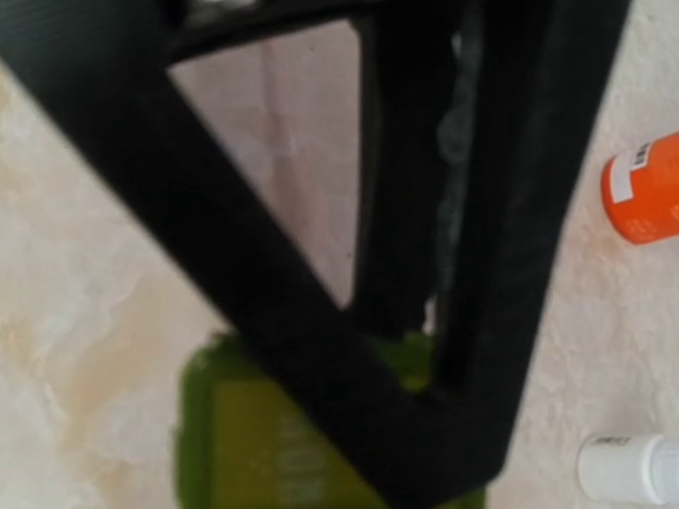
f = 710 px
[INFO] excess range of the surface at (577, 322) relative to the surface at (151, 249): 4 inches
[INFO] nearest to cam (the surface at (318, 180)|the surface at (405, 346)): the surface at (405, 346)
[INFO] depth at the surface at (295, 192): 11 inches
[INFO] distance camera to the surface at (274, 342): 3 inches
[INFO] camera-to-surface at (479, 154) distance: 3 inches
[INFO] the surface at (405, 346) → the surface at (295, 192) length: 7 inches
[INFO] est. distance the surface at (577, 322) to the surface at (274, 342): 12 inches
